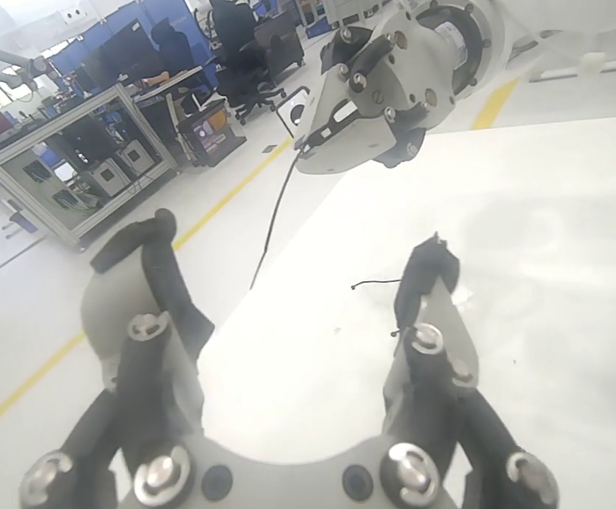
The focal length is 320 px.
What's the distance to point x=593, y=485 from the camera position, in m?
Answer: Estimated at 0.245 m.
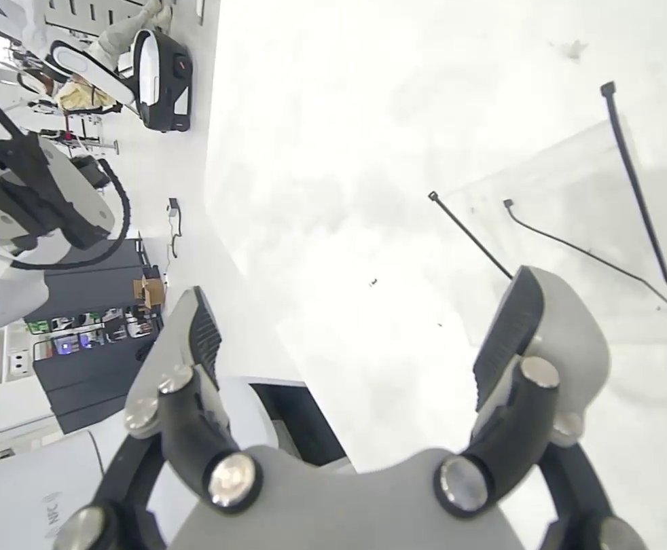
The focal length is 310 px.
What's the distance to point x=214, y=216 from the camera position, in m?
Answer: Estimated at 0.599 m.
